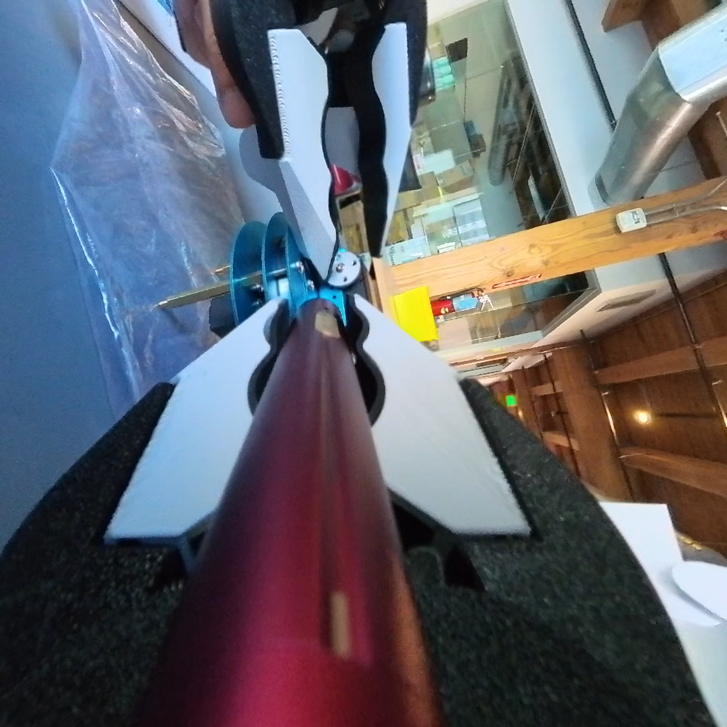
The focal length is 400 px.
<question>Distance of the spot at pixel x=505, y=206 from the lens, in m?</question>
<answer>It's about 4.666 m away.</answer>
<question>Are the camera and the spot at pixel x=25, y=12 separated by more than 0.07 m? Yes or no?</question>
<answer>Yes.</answer>
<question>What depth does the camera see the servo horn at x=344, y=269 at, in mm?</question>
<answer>I'd estimate 201 mm.</answer>
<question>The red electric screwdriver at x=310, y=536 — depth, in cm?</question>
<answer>The red electric screwdriver at x=310, y=536 sits about 5.0 cm away.</answer>
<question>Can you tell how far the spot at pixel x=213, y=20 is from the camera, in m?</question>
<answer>It's about 0.125 m away.</answer>
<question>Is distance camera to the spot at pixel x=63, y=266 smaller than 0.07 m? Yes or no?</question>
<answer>No.</answer>
